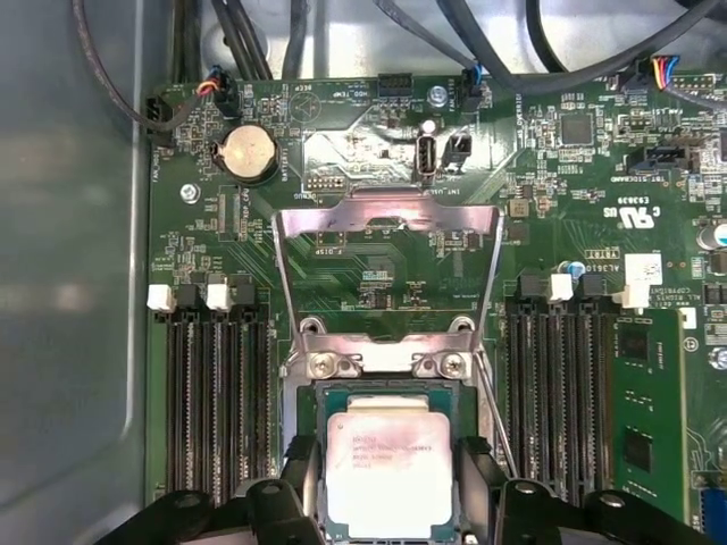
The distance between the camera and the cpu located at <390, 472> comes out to 15 cm.
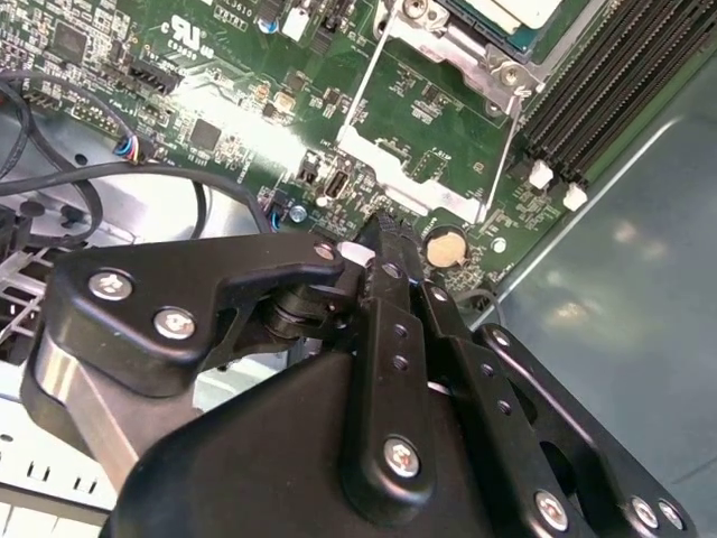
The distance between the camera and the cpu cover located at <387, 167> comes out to 20 cm.
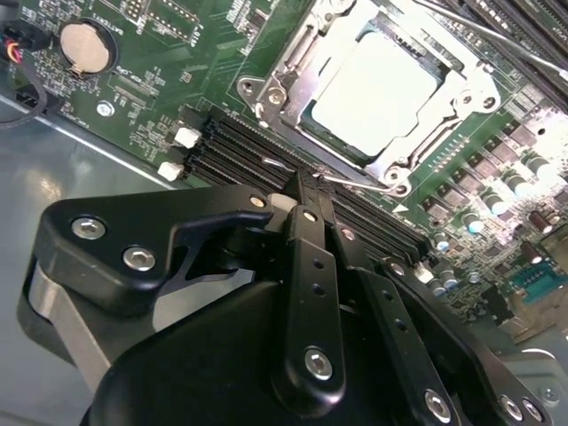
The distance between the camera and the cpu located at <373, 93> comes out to 15 cm.
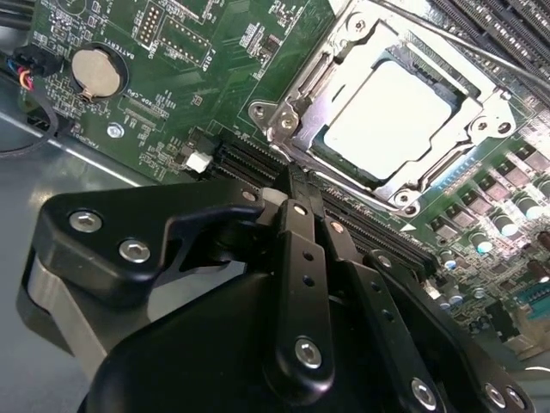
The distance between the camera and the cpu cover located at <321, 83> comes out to 14 cm.
